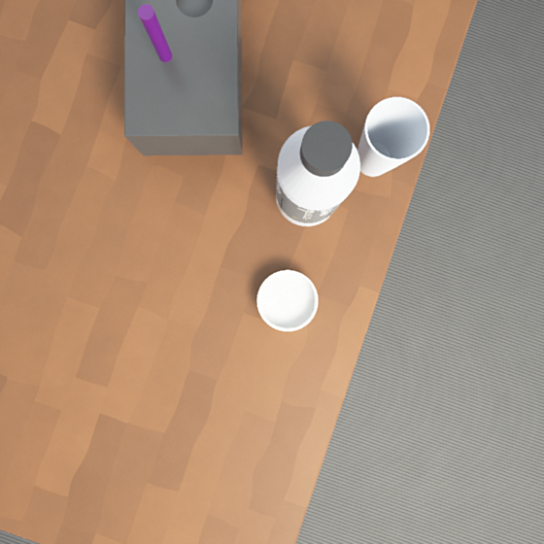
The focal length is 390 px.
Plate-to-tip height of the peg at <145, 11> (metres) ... 0.05
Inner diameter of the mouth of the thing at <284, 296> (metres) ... 0.05
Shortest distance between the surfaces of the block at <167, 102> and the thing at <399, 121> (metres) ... 0.10
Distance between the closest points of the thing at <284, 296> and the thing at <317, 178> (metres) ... 0.04
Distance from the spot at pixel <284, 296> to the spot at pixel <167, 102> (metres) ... 0.18
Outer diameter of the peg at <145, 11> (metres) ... 0.01
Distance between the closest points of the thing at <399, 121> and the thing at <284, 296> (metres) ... 0.11
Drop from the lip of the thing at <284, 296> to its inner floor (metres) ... 0.01
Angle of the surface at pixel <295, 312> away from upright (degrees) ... 90
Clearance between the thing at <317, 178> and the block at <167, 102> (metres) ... 0.04
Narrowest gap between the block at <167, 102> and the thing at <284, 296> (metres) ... 0.11
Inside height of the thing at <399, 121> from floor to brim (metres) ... 0.07
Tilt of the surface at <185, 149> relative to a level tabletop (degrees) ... 90
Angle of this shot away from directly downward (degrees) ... 2
